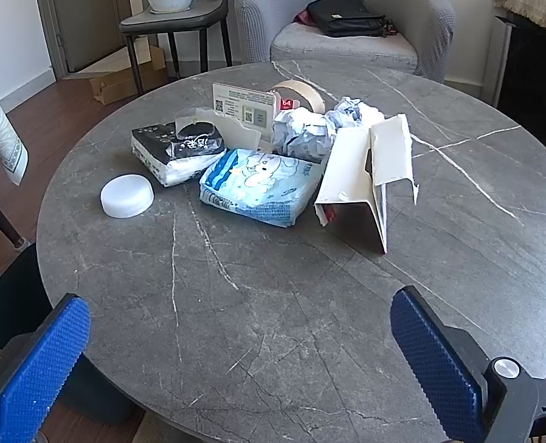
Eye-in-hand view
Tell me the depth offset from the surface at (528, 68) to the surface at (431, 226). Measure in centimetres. -95.4
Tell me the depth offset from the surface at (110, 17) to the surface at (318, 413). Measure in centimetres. -220.0
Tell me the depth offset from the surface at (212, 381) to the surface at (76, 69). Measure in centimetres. 204.6
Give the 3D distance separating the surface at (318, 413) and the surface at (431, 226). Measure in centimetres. 14.7
